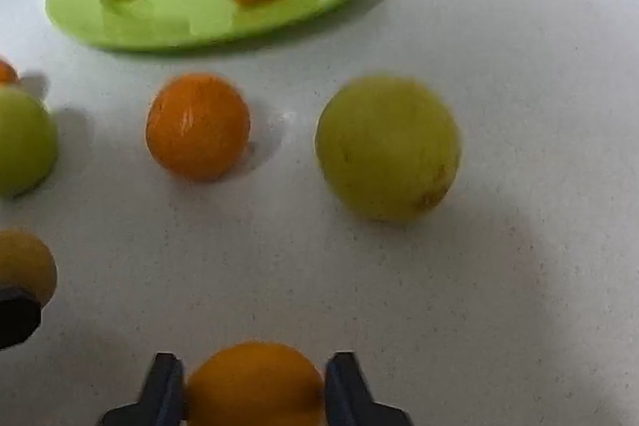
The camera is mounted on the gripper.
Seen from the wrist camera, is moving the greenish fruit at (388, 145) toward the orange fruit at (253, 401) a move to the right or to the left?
left
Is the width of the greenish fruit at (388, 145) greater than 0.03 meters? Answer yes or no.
Yes
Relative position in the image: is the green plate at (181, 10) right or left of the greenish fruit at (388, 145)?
left
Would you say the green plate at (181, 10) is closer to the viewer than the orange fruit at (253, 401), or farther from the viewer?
farther
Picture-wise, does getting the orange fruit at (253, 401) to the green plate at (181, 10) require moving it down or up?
up
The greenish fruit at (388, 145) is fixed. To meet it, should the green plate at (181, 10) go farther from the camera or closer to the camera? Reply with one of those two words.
closer
